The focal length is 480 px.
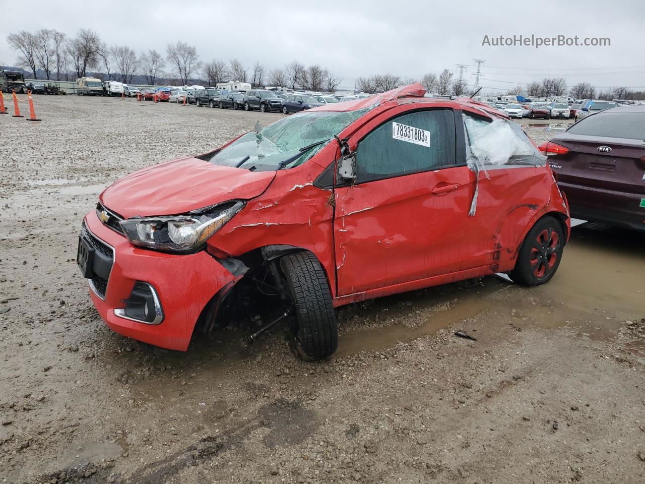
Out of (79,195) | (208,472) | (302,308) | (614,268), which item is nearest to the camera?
(208,472)

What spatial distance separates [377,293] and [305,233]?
80 cm

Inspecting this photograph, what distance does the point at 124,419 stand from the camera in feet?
8.52

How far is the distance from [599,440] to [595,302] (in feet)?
6.98

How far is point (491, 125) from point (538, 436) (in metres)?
2.56

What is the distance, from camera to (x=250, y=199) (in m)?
2.88

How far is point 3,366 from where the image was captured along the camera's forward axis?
301cm

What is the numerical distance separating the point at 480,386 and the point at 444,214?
4.18 feet

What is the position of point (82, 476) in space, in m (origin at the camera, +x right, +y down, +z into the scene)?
(-1.11, 1.08, 2.23)

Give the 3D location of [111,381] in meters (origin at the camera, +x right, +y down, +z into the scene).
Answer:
(-1.27, 0.84, 2.91)

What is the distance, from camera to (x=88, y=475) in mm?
2230

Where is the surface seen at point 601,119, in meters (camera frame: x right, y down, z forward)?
(3.51, -1.54, 6.05)

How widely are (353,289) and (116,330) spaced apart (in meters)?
1.53

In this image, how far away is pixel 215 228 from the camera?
2783 millimetres

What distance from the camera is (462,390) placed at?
2.96 meters

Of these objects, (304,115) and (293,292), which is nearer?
(293,292)

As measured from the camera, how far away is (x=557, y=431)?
2.62 m

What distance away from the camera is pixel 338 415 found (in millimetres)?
2699

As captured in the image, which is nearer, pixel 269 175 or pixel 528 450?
pixel 528 450

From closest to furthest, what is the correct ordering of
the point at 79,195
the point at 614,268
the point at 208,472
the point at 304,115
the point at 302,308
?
the point at 208,472 → the point at 302,308 → the point at 304,115 → the point at 614,268 → the point at 79,195

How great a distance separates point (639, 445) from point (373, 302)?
208cm

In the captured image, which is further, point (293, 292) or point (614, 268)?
point (614, 268)

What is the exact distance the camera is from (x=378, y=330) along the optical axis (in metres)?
3.66
